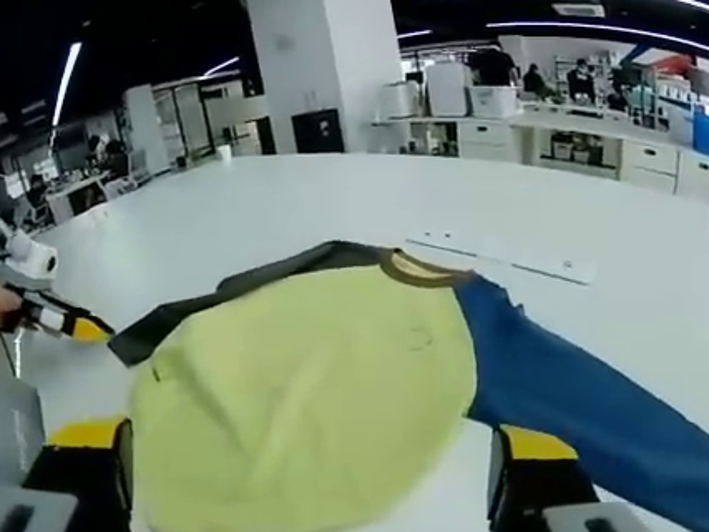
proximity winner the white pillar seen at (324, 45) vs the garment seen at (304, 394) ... the garment
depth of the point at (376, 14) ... 2723 mm
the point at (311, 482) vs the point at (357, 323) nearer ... the point at (311, 482)
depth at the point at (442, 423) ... 246 mm
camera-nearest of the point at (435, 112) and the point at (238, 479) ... the point at (238, 479)
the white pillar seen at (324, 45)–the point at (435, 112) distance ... 1098 mm
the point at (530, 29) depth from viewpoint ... 4579 mm
